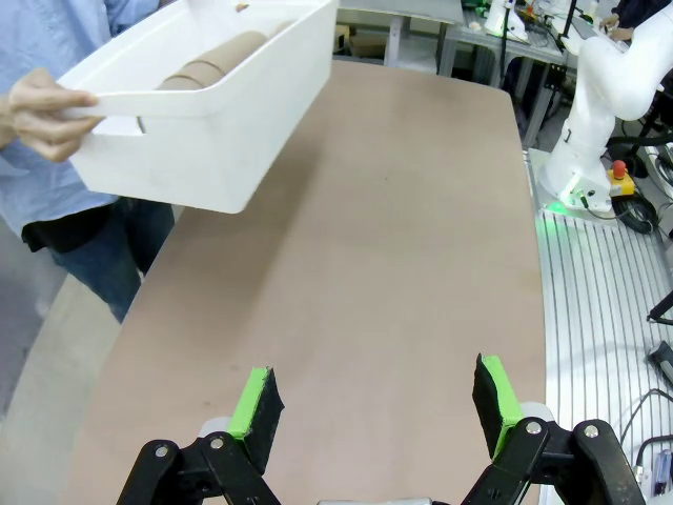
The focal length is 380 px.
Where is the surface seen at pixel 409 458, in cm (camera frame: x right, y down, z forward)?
(8.5, 23.3, 39.9)

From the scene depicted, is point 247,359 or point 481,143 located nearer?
point 247,359

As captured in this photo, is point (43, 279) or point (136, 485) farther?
point (43, 279)

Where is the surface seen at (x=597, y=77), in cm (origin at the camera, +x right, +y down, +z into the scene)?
(52.4, -36.4, 57.6)

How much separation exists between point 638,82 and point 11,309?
8.736 ft

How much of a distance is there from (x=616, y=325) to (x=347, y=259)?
578 mm

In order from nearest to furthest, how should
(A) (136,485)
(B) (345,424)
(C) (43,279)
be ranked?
(A) (136,485) → (B) (345,424) → (C) (43,279)

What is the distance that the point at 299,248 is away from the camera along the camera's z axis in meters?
0.575

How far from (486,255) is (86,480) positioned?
0.667 meters

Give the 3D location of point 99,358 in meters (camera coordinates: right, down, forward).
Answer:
(-1.054, 0.442, 1.424)

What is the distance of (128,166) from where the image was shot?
13.26 inches

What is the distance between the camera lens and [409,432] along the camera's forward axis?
0.418m

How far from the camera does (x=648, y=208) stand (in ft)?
2.658

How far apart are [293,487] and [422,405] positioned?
18.3 cm

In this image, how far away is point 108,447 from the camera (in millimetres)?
390

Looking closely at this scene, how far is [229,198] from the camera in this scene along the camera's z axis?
355mm

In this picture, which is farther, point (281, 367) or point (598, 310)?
point (598, 310)

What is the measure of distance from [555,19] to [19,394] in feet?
11.486

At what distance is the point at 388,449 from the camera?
1.331ft

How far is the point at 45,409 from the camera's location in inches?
49.37

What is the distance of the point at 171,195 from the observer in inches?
14.25

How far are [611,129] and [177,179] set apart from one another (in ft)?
2.833

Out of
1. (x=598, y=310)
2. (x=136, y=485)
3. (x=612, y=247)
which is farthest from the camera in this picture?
(x=612, y=247)
